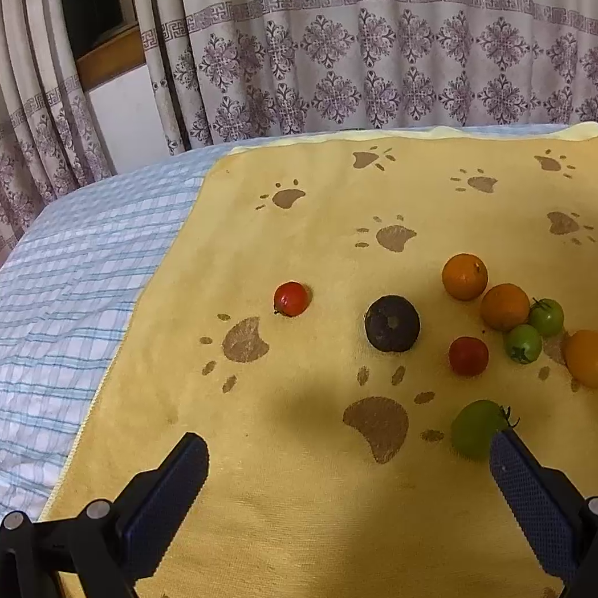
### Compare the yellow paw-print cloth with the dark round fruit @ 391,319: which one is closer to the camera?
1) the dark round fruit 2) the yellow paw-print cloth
2)

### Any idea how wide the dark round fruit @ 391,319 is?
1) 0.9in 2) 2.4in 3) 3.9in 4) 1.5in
4)

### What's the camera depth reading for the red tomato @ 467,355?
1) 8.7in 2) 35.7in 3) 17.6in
1)

